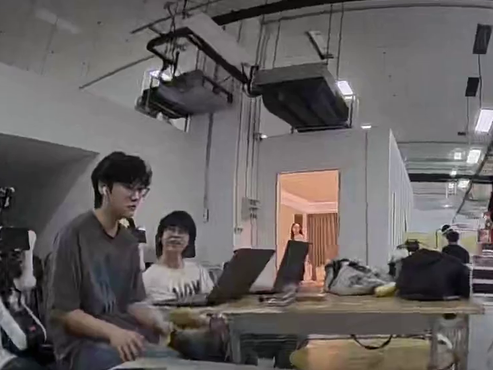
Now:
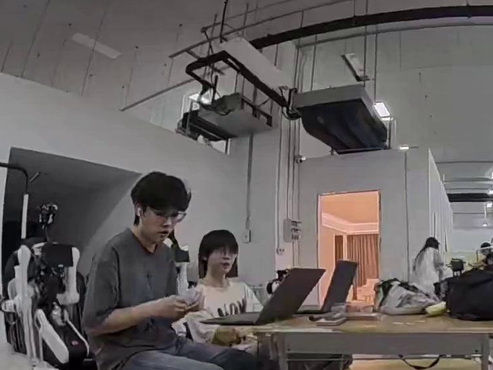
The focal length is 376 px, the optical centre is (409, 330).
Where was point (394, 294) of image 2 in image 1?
[344, 274]
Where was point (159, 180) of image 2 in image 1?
[121, 160]
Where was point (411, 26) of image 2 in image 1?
[378, 5]
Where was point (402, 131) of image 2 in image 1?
[364, 110]
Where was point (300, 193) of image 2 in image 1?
[259, 172]
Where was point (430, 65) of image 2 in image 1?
[396, 44]
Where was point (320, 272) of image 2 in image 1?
[271, 252]
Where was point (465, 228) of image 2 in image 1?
[426, 208]
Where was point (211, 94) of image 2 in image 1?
[171, 71]
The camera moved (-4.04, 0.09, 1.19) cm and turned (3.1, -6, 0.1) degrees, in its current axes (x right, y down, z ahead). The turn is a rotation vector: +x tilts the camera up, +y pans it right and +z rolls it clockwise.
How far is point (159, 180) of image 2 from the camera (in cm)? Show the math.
Same point in image 1: (121, 160)
Lens distortion: too large to triangulate
Depth ≈ 116.5 cm
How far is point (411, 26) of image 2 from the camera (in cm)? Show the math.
Same point in image 1: (378, 5)
Lens distortion: too large to triangulate
Depth ≈ 481.9 cm
